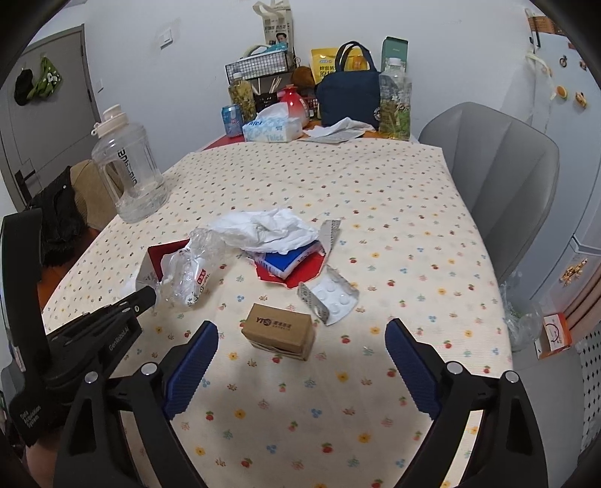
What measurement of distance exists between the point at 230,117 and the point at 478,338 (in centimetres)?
79.5

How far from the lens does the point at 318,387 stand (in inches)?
5.85

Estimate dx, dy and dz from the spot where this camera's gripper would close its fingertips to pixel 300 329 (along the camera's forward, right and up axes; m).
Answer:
(0.022, -0.001, -0.012)

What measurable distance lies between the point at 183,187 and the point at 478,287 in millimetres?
527

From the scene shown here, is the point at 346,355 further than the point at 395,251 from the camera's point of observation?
No

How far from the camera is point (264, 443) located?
12.0 centimetres

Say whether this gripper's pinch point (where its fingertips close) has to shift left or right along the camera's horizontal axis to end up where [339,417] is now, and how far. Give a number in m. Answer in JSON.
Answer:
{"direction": "right", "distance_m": 0.026}

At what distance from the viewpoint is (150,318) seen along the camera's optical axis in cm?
20.2

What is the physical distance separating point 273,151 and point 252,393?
0.487 metres

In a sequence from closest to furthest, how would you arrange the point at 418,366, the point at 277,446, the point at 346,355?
the point at 418,366
the point at 277,446
the point at 346,355

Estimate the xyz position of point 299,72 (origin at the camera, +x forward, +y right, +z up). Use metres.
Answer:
(0.697, -0.004, 0.734)

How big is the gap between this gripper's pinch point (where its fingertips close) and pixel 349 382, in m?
0.068

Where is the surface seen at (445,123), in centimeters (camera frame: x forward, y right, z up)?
(51.6, 44.5, 41.1)

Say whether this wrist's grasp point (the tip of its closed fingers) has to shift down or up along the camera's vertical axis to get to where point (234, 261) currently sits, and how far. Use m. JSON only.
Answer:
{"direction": "up", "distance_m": 0.032}

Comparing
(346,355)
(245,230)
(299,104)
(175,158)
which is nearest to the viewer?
(346,355)

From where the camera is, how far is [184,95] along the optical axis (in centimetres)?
85.2

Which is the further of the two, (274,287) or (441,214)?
(441,214)

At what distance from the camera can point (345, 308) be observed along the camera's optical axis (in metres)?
0.192

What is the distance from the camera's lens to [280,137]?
1.693 ft

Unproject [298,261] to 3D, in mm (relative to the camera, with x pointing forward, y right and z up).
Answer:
(215, -1, -4)

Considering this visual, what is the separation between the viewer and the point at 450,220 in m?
0.265

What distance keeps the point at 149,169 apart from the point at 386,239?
41.4cm

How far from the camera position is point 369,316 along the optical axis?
0.186 meters

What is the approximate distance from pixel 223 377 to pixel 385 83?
645 mm

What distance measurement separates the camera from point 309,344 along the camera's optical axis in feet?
0.525

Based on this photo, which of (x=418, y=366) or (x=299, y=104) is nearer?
(x=418, y=366)

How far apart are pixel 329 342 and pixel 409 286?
0.313 ft
